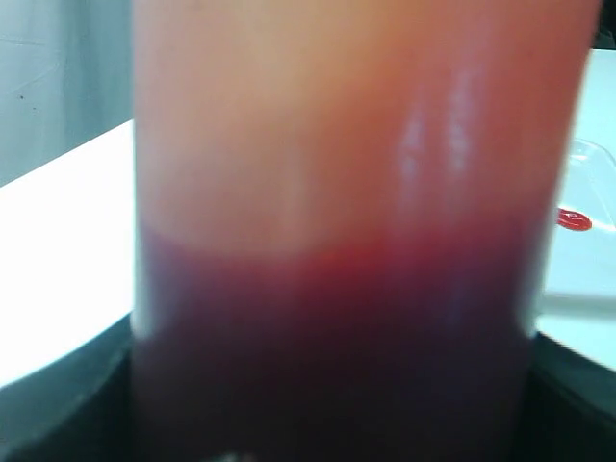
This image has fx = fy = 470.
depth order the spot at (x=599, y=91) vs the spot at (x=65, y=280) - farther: The spot at (x=599, y=91)
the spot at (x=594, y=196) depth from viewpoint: 14.2 in
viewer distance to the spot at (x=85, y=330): 11.5 in
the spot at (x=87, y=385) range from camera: 2.9 in
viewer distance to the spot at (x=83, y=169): 18.7 in
